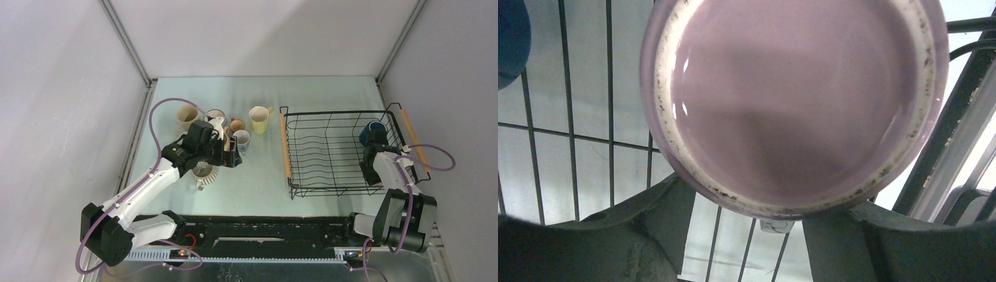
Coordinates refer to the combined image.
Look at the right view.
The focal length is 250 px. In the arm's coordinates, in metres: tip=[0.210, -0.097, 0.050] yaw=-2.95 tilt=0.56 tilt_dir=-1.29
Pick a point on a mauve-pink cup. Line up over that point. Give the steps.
Mauve-pink cup: pixel (791, 95)
Going straight down, the gripper lands at: (748, 151)
Error right in the picture ~ 0.016 m
Error up in the picture ~ 0.053 m
Picture right, in the arm's axes = (cos(yaw), sin(yaw)) = (cos(-2.95), sin(-2.95)) = (-0.982, -0.190)
Picture up, in the arm's axes = (-sin(yaw), cos(yaw)) = (0.190, -0.982)
Move = error right * picture right + error up * picture up = 0.016 * (-0.982, -0.190) + 0.053 * (0.190, -0.982) = (-0.006, -0.055) m
Target = tip + move = (0.210, -0.097) + (-0.006, -0.055) = (0.204, -0.152) m
Length of the move = sqrt((-0.006)**2 + (-0.055)**2) = 0.055 m
Lined up to begin with (within 0.02 m)? 0.055 >= 0.02, so no
